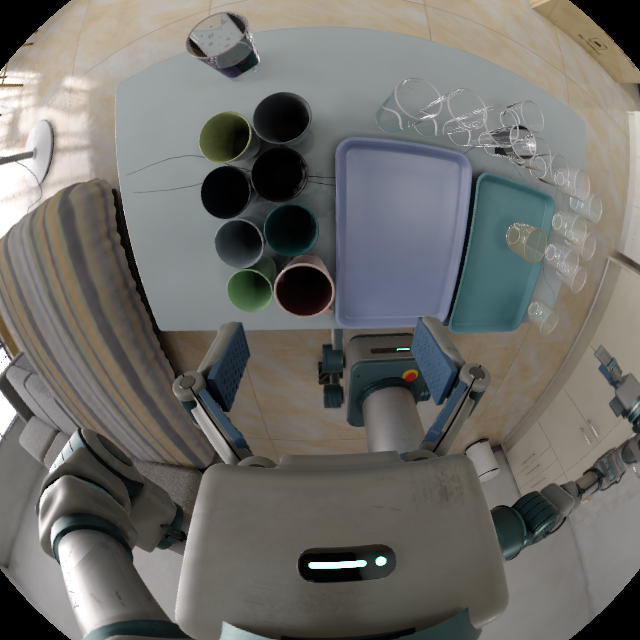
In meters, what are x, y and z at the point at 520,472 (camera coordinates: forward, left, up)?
(1.466, -1.945, -1.480)

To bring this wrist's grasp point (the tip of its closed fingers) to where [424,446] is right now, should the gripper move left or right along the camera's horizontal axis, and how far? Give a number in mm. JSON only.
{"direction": "right", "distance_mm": 30}

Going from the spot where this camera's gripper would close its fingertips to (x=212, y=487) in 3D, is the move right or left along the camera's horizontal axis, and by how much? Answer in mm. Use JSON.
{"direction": "left", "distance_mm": 31}

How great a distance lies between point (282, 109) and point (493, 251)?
458mm

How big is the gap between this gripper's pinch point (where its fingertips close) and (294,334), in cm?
94.2

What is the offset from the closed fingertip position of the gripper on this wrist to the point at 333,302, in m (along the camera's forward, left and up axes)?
(0.333, -0.020, 0.043)

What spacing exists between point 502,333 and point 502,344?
9.0 centimetres

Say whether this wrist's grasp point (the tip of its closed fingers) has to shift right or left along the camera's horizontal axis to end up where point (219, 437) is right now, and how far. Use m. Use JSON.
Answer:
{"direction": "left", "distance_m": 0.042}

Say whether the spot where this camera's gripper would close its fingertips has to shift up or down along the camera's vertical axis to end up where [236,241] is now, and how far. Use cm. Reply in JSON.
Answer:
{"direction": "up", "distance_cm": 13.5}

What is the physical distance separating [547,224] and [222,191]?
649mm

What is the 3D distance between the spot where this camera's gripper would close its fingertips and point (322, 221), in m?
0.303

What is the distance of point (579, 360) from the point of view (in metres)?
1.083

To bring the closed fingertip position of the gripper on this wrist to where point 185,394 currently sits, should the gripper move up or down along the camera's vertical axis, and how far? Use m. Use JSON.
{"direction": "down", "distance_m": 0.021}

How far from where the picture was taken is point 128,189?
325 mm

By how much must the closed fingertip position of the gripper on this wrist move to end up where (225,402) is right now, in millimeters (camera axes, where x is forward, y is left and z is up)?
(-34, 50, -29)

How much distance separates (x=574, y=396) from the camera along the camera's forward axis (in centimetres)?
105.0

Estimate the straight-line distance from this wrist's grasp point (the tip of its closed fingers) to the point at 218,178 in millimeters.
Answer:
294

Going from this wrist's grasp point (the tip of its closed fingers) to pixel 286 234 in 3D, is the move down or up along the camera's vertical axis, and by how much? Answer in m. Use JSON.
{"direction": "up", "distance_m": 0.144}

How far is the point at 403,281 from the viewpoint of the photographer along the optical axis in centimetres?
44.1

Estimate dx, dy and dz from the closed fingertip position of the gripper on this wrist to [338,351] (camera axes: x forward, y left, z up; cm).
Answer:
(57.8, -4.8, -8.3)
